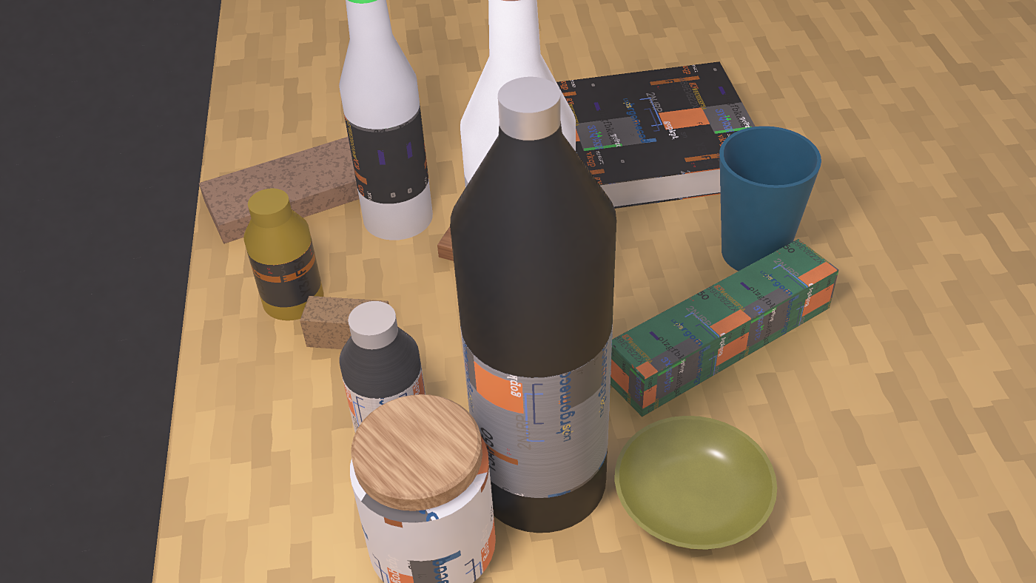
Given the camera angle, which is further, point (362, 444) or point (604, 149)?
point (604, 149)

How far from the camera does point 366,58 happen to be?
0.798 m

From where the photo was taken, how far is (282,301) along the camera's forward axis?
2.728ft

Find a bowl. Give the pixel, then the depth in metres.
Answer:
(695, 482), 0.721 metres

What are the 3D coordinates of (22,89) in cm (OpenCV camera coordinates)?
(-104.4, -42.7, 227.3)

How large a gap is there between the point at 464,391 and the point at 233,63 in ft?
1.686

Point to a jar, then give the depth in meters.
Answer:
(423, 491), 0.596 meters

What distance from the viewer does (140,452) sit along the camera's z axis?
5.193 feet

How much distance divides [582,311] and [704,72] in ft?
1.714

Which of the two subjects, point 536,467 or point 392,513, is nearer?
point 392,513

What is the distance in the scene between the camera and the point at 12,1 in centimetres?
253.8

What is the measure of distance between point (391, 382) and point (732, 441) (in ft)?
0.765

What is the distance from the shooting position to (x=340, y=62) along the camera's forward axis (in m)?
1.106

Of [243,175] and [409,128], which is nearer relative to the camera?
[409,128]

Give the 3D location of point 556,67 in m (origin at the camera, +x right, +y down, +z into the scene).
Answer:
(0.039, -0.225, 1.086)

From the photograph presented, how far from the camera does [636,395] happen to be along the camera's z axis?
0.759 meters

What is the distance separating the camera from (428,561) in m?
0.635

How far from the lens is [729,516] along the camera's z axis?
702 millimetres

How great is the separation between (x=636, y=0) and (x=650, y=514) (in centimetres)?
66.1
